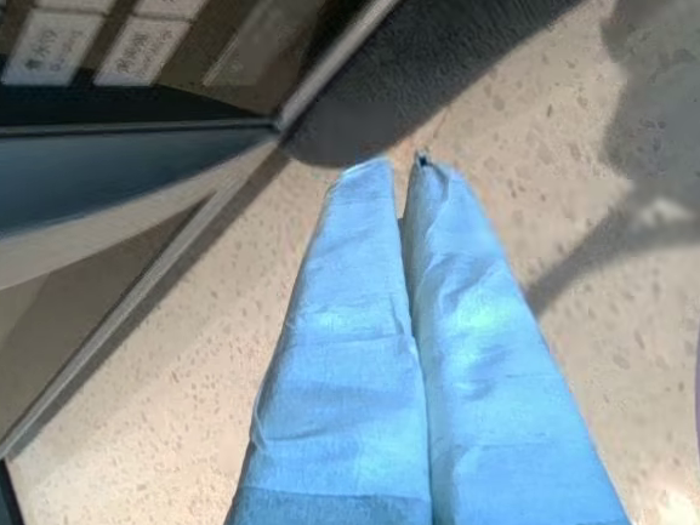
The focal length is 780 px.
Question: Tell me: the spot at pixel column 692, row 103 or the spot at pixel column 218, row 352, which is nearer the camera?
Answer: spot at pixel column 692, row 103

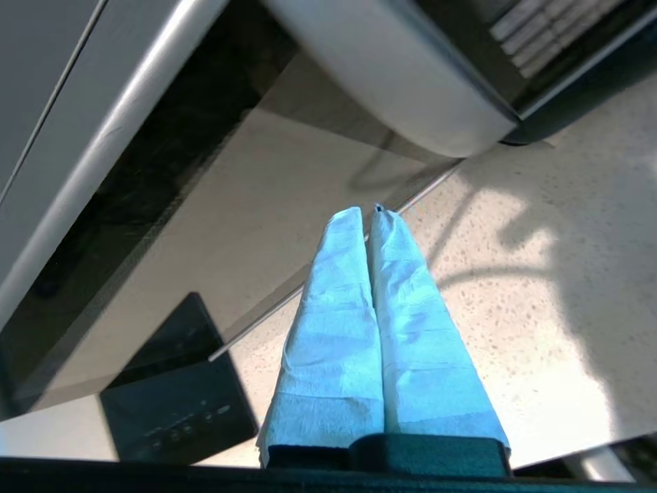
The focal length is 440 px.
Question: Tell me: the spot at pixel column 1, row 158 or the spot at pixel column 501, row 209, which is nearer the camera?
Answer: spot at pixel column 1, row 158

